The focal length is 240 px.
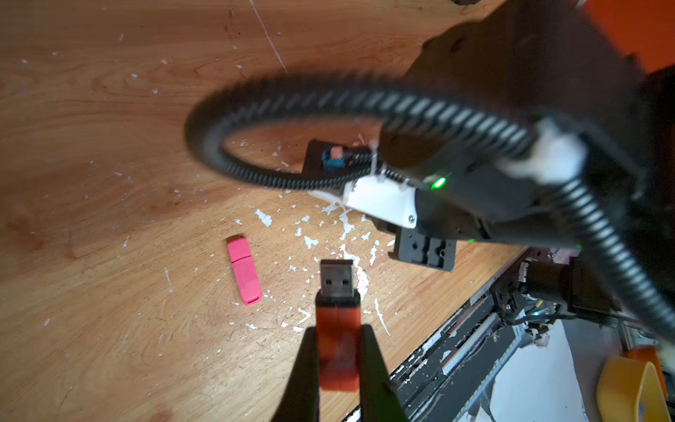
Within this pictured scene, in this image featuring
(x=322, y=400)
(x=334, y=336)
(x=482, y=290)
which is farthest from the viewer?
(x=482, y=290)

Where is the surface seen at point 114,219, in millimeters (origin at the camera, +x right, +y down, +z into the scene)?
(-184, 12, 192)

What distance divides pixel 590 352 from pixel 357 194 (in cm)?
74.5

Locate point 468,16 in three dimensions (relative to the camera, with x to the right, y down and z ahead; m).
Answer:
(0.233, -0.324, 0.434)

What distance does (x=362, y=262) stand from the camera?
0.29m

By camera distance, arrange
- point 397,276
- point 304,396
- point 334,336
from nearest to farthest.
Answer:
point 304,396 < point 334,336 < point 397,276

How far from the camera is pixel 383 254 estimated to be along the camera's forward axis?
30.7 cm

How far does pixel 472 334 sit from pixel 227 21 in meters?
0.51

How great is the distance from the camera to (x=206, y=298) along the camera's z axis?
8.49 inches

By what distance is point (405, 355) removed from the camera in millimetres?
308

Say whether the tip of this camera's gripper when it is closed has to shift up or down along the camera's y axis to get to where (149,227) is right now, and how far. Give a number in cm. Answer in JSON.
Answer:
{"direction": "up", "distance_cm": 3.2}

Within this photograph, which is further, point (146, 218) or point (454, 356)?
point (454, 356)

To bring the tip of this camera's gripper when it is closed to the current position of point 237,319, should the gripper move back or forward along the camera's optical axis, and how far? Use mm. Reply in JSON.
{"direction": "forward", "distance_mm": 130}

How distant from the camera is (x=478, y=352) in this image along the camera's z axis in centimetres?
37.4

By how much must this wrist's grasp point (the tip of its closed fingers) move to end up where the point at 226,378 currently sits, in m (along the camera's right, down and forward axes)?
(-0.106, 0.100, 0.122)

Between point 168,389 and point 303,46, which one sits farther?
point 303,46

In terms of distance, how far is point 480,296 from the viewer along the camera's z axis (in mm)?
390

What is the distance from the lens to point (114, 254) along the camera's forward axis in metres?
0.19

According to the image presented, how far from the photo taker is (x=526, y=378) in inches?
16.73

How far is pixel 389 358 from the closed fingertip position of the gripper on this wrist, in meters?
0.25

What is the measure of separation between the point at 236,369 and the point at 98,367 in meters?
0.10

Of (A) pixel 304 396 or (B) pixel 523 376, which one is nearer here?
(A) pixel 304 396

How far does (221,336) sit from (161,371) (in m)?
0.05

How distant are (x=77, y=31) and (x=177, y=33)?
6.9 cm

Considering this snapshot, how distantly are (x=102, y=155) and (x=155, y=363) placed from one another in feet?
0.54

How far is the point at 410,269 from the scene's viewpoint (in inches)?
12.80

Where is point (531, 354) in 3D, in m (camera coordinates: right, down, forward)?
(0.353, 0.262, 0.438)
